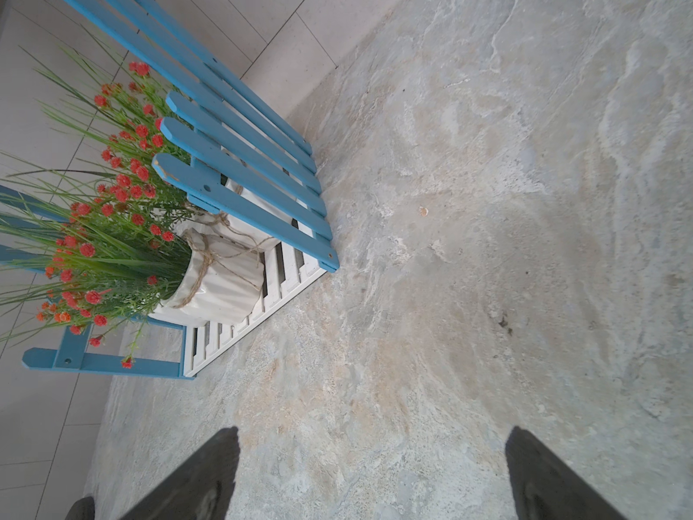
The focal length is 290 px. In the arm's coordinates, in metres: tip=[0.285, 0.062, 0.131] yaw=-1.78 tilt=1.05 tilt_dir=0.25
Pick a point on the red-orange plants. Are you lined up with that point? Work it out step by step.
Red-orange plants: pixel (104, 233)
Spot straight below the gripper: (490, 430)
Error right in the picture: about -0.232 m
Error up in the picture: about 0.130 m
Picture right, in the arm's axes = (cos(yaw), sin(yaw)) = (cos(-1.78), sin(-1.78)) = (-0.208, -0.978)
Picture up, in the arm's axes = (-sin(yaw), cos(yaw)) = (0.978, -0.208)
Move = error right * picture right + error up * picture up = -0.232 * (-0.208, -0.978) + 0.130 * (0.978, -0.208) = (0.175, 0.200) m
Target = tip + move = (0.285, 0.062) + (0.175, 0.200) = (0.460, 0.262) m
Distance to move = sqrt(0.175^2 + 0.200^2) = 0.266 m
Lined up (within 0.02 m)? 0.266 >= 0.02, so no
